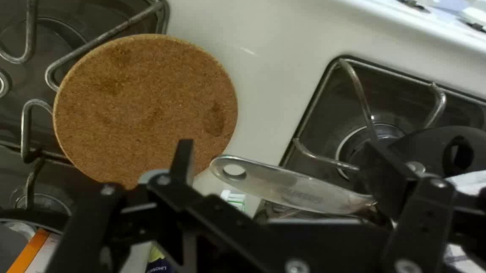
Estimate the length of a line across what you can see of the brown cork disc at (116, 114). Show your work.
True size: about 17.9 cm
Endpoints: (53, 128), (234, 89)
Apparent size = sqrt((234 - 53)^2 + (128 - 89)^2) = 185 px
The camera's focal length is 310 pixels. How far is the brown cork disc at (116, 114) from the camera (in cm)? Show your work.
Distance from the camera = focal length * true size / apparent size = 310 * 17.9 / 185 = 30.0 cm
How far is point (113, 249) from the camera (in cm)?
8.9
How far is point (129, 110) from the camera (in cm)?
30.4
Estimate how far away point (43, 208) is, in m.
0.396
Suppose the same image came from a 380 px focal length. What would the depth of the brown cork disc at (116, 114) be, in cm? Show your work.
Distance from the camera = focal length * true size / apparent size = 380 * 17.9 / 185 = 36.8 cm
